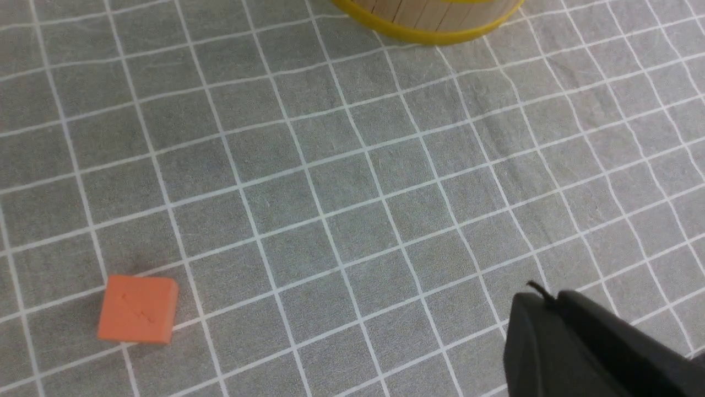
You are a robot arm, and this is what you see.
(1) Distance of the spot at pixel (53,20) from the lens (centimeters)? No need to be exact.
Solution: 36 cm
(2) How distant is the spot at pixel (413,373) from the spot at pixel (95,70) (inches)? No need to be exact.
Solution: 12 in
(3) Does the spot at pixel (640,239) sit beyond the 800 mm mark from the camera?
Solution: No
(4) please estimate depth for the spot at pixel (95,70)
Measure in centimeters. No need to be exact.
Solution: 35 cm
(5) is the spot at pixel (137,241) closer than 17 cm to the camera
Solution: No
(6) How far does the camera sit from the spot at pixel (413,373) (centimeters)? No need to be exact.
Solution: 34 cm
